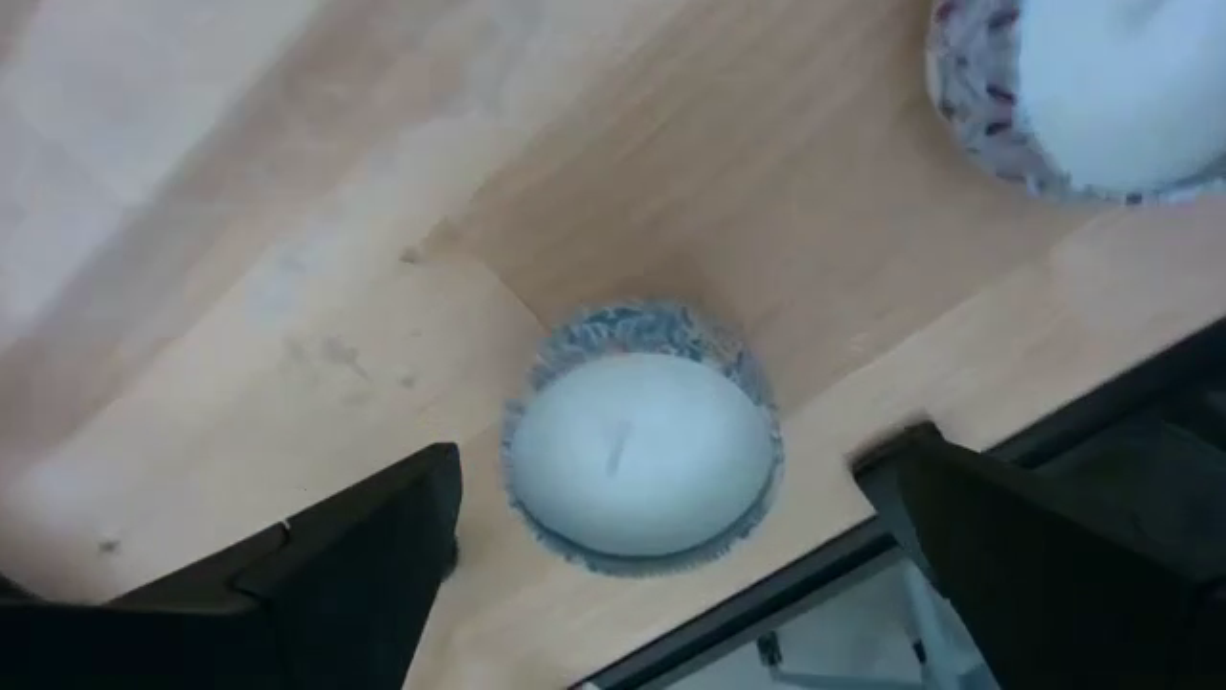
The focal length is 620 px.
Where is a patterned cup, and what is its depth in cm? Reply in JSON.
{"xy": [642, 445], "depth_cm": 12.8}
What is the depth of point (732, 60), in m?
0.13
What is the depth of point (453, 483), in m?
0.10
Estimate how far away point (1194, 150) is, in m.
0.10
